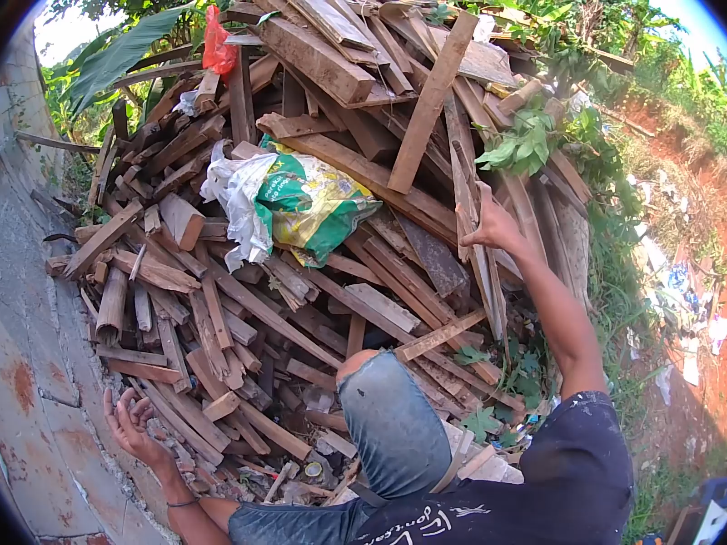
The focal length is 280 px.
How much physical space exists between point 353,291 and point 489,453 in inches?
26.88

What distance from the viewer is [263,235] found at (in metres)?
0.685

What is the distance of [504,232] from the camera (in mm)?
437

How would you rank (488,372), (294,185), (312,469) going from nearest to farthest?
(294,185)
(488,372)
(312,469)

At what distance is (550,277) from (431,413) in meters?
0.272

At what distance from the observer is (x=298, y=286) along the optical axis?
0.770 metres

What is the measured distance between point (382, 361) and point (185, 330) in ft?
3.101

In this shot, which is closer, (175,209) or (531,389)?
(175,209)

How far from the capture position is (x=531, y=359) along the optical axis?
0.947m

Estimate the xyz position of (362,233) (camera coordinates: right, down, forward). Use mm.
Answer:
(-5, -128, 913)

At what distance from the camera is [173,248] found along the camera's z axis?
2.763ft

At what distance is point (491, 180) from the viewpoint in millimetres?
691

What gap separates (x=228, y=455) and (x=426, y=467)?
0.973 m

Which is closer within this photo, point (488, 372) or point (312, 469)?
point (488, 372)

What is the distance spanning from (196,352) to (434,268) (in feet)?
2.872

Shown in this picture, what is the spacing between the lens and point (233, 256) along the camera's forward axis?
2.230ft

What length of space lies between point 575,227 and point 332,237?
35.78 inches

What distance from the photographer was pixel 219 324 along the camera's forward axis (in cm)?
80.7

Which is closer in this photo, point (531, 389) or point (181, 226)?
point (181, 226)

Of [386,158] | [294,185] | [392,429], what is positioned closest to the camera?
[392,429]

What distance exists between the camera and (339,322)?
123.3 cm

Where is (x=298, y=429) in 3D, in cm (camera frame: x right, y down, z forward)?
(-30.0, 70.3, 109.2)

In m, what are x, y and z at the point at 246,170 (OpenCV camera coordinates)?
(-0.307, -0.266, 0.649)
